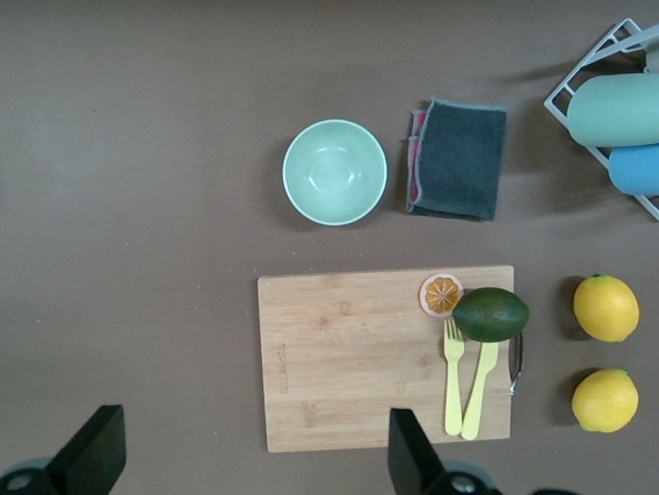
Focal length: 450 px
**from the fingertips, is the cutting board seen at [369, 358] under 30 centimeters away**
No

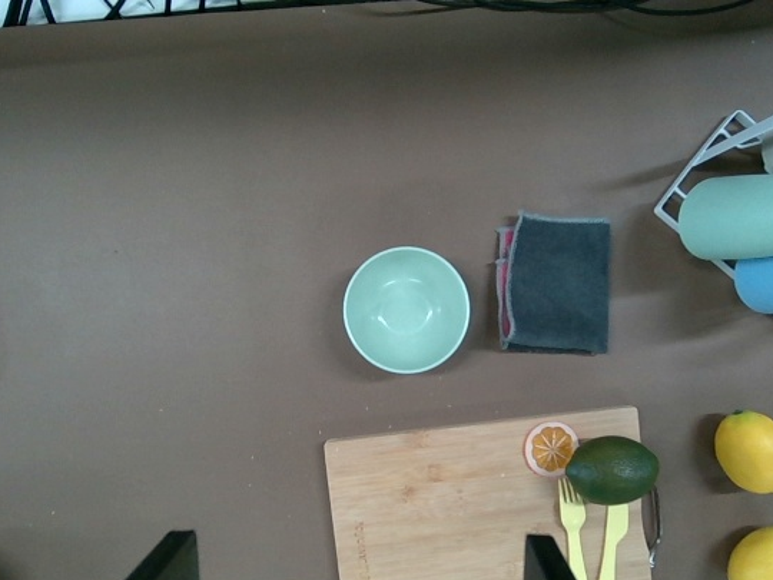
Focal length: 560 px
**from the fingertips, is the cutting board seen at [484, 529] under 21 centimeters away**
No

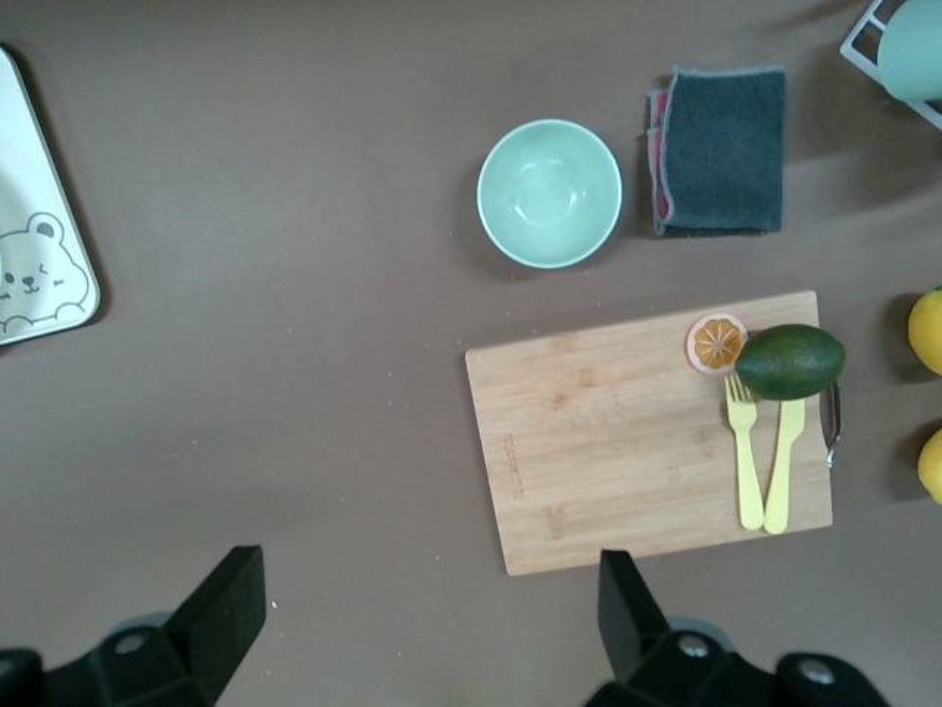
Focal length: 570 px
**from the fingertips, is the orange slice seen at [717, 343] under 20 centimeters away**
No

